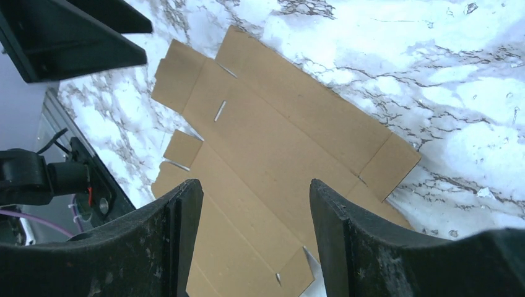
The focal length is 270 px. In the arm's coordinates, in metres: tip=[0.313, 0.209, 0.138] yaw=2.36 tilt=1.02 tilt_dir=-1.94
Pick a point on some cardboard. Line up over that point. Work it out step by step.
Cardboard: pixel (286, 135)
Spot straight below the gripper: (333, 171)
Offset right in the image ~ -0.049 m
Offset up in the image ~ 0.036 m
Image right, in the arm's axes = (cos(yaw), sin(yaw)) = (cos(2.36), sin(2.36)) = (-0.710, 0.704)
Image up, in the arm's axes = (-sin(yaw), cos(yaw)) = (-0.704, -0.710)
Move = offset right * image right + offset up * image up = -0.049 * (-0.710, 0.704) + 0.036 * (-0.704, -0.710) = (0.009, -0.060) m
Target = tip + move = (0.313, 0.209) + (0.009, -0.060) = (0.322, 0.149) m
Distance to move = sqrt(0.009**2 + (-0.060)**2) = 0.061 m
Lined up before moving (within 0.02 m)? 0.061 >= 0.02, so no
